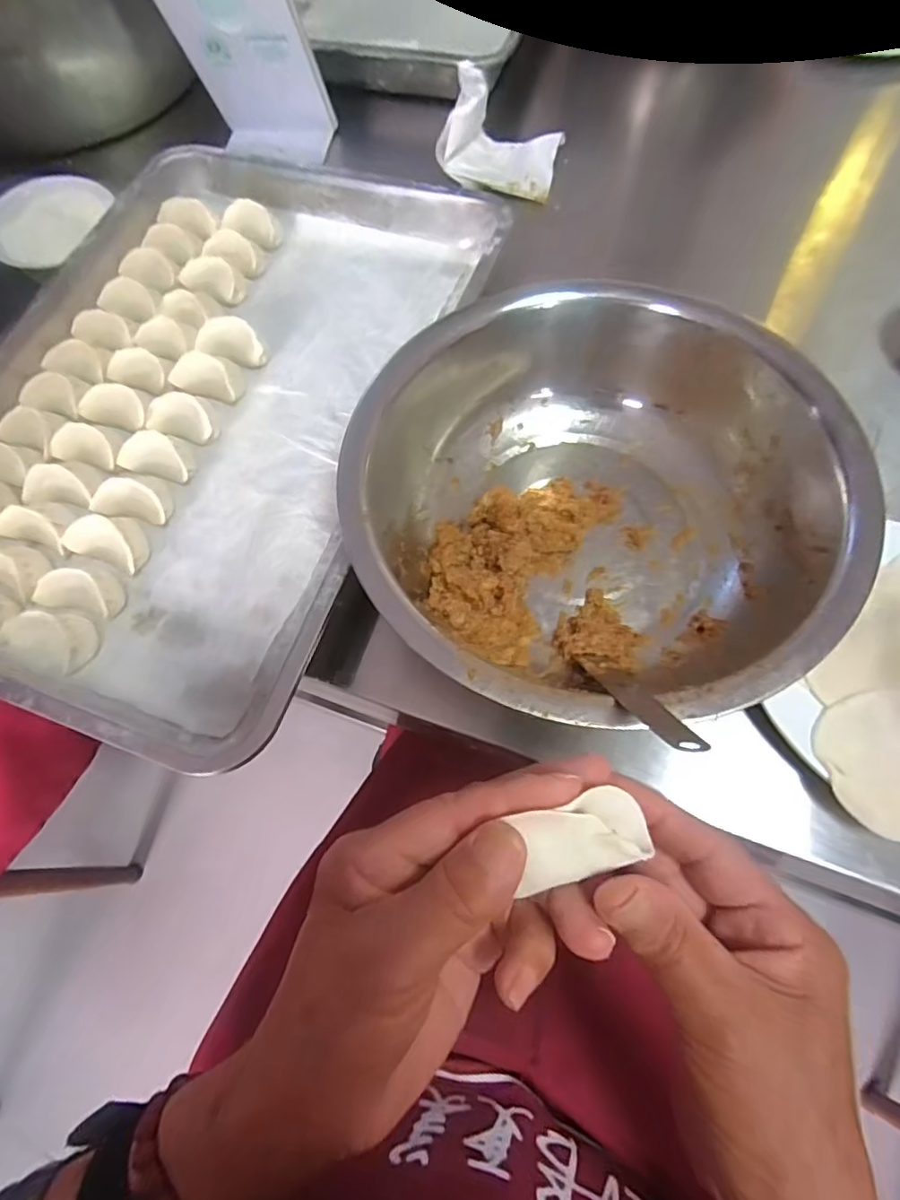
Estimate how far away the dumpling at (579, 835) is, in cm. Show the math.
Edges: (514, 894), (654, 849)
Real span ≈ 5.2 cm
Span in pixels = √((654 − 514)² + (894 − 849)²) = 147 px
Focal length ≈ 560 px
Distance from the camera = focal length × real span / span in pixels = 560 × 5.2 / 147 = 19.8 cm
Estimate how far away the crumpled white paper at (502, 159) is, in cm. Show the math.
Edges: (446, 118), (559, 150)
Real span ≈ 10.8 cm
Span in pixels = √((559 − 446)² + (150 − 118)²) = 117 px
Distance from the camera = focal length × real span / span in pixels = 560 × 10.8 / 117 = 51.7 cm
